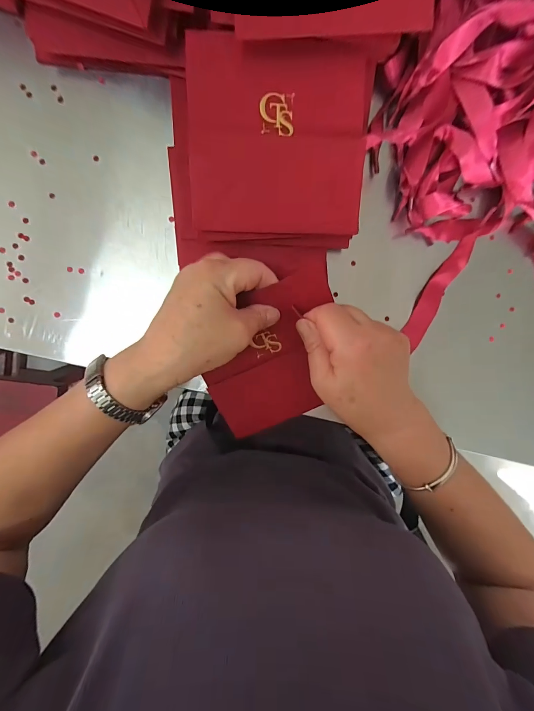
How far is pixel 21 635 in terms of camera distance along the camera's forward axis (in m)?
0.165

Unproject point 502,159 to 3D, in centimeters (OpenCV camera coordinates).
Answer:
(22.3, -18.6, 27.8)

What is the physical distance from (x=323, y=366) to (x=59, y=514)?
0.353m

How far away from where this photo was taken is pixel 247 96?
22.8 cm

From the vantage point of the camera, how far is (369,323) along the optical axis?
0.222m

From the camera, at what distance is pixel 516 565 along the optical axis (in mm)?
228

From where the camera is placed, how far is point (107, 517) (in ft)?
1.274

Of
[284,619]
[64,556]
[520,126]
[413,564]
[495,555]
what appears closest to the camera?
[284,619]

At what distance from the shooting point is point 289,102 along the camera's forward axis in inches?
9.19

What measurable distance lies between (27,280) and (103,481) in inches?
10.43

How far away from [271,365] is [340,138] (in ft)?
0.656

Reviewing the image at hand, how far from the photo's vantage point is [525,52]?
0.809 ft

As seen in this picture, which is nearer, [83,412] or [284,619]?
[284,619]

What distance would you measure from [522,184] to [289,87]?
9.25 inches

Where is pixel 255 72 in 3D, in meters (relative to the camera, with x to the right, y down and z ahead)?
(-0.009, -0.218, 0.226)

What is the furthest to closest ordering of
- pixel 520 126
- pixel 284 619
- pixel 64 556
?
pixel 64 556, pixel 520 126, pixel 284 619

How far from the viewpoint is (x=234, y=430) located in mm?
299

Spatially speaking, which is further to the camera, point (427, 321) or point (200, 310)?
point (427, 321)

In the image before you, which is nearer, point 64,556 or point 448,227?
point 448,227

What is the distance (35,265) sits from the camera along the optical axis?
0.900 feet

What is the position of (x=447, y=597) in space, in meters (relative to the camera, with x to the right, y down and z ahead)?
(0.109, 0.146, 0.177)

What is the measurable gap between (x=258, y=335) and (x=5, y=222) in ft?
0.815

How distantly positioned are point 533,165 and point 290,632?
1.372 ft
